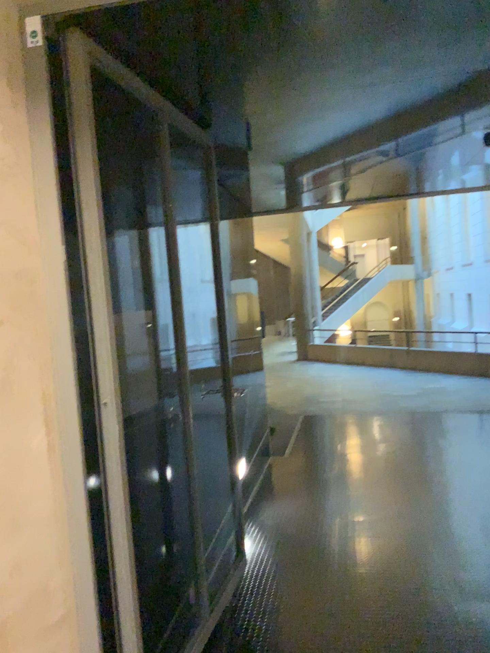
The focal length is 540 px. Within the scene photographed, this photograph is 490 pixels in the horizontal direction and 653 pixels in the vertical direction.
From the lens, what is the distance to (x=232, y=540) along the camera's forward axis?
3.43 meters

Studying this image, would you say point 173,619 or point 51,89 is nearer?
point 51,89

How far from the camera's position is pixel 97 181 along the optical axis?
183 cm

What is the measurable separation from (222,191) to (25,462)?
199cm

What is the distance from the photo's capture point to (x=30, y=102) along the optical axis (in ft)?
5.44

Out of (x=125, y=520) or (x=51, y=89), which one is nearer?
(x=51, y=89)

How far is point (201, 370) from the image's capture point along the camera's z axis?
3145 mm

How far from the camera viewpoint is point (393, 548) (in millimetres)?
3361

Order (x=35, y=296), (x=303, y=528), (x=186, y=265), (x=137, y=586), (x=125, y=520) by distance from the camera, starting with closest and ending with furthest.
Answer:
(x=35, y=296)
(x=125, y=520)
(x=137, y=586)
(x=186, y=265)
(x=303, y=528)

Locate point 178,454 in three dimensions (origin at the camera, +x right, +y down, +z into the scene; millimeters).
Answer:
(-325, 672, 2705)

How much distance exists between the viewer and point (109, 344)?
6.03 ft

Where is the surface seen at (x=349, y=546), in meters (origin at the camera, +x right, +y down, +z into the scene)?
(0.68, 1.47, 3.51)

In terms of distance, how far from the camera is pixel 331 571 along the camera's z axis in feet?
10.6

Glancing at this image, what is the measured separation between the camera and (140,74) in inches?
84.1

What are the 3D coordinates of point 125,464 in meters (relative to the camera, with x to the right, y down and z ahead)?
(-0.42, 0.52, 1.93)

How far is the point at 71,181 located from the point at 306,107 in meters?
1.38

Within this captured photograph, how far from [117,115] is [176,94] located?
354mm

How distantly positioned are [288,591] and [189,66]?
8.84 feet

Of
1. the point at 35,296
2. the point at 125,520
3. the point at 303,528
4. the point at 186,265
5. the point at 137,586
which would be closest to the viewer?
the point at 35,296

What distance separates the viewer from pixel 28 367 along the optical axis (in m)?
1.65

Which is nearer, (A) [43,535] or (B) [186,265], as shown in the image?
(A) [43,535]

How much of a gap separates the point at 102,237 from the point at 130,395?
2.67 feet

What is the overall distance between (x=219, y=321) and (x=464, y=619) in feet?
6.35
